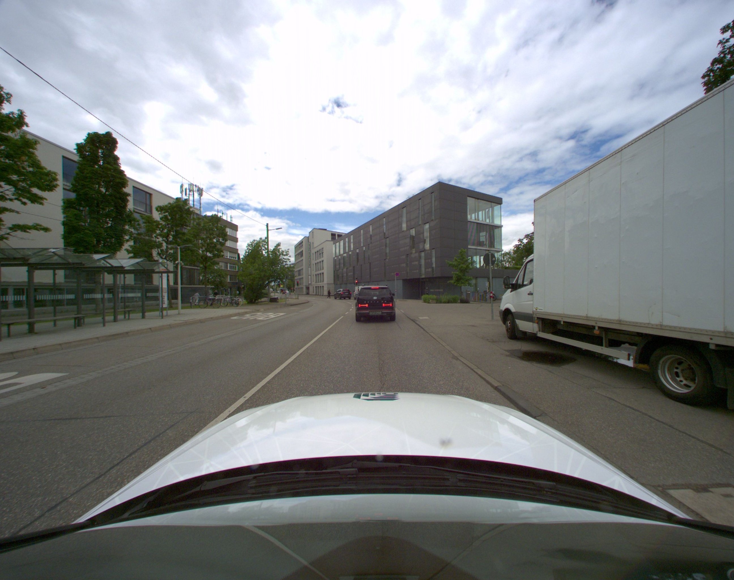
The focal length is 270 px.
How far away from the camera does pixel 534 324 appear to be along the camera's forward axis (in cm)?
640

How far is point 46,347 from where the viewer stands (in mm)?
7252

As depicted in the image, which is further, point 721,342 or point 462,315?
point 462,315

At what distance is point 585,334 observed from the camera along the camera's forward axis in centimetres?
546

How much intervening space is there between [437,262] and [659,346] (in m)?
27.8

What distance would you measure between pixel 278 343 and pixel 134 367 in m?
3.24

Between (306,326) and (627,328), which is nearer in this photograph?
(627,328)

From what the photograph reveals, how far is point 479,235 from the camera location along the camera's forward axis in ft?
111

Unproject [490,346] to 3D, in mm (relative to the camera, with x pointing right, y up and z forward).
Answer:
(2896, -1405, 6752)

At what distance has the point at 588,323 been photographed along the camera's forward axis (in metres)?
4.45

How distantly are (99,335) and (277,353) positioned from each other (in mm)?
6848

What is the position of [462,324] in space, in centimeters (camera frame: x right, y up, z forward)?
(342, -137, 1046)

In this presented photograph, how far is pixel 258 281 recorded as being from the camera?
86.7 ft

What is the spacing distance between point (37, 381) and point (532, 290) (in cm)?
993

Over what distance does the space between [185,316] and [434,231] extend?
2502cm

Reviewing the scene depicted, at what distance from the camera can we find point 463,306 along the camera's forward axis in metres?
21.8

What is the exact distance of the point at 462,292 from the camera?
3183cm

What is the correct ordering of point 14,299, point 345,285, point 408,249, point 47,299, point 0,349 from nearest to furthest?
1. point 0,349
2. point 14,299
3. point 47,299
4. point 408,249
5. point 345,285

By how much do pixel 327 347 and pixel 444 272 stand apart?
25439mm

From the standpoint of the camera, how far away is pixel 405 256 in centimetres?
3713

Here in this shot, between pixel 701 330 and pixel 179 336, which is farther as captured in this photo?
pixel 179 336

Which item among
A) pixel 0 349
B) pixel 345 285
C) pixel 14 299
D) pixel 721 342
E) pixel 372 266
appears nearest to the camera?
pixel 721 342

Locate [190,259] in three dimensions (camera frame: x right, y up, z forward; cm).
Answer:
(-1794, 278, 2707)
